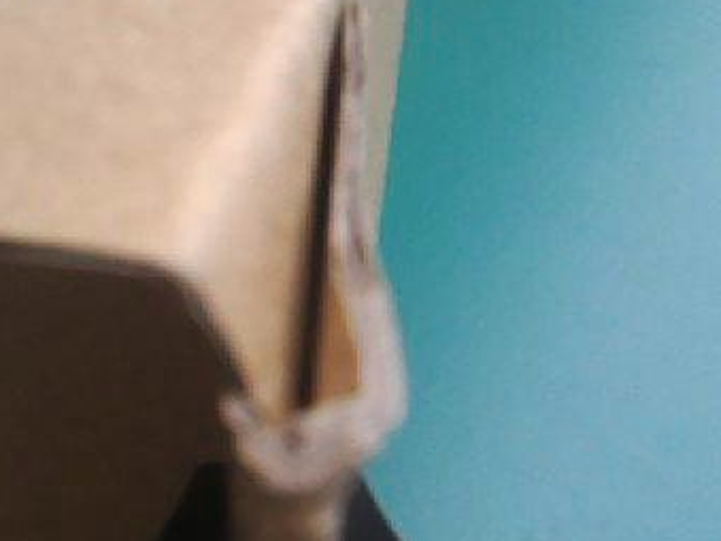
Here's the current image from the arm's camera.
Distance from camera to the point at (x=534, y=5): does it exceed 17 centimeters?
Yes
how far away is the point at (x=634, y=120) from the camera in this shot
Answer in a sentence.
The estimated depth of the point at (x=634, y=120) from the camera is 34.2 centimeters.
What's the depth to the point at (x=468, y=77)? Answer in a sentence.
The point at (x=468, y=77) appears at a camera distance of 34.9 centimeters.
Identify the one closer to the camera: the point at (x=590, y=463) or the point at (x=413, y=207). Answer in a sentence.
Of the point at (x=590, y=463) and the point at (x=413, y=207), the lower depth value goes to the point at (x=590, y=463).
